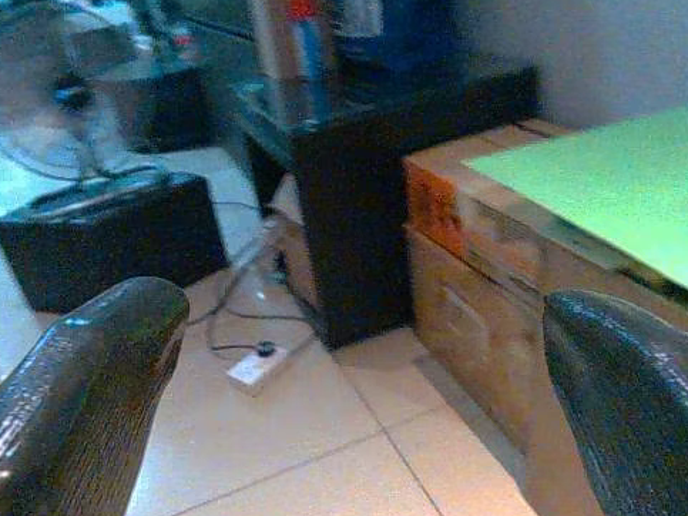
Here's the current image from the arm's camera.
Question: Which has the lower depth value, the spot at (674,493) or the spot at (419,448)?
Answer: The spot at (674,493).

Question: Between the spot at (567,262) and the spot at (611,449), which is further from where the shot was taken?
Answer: The spot at (567,262).

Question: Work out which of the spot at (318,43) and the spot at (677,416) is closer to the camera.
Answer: The spot at (677,416).

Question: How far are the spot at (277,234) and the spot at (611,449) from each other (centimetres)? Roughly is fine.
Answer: 132 cm.

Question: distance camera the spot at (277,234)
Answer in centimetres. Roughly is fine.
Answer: 138 cm.

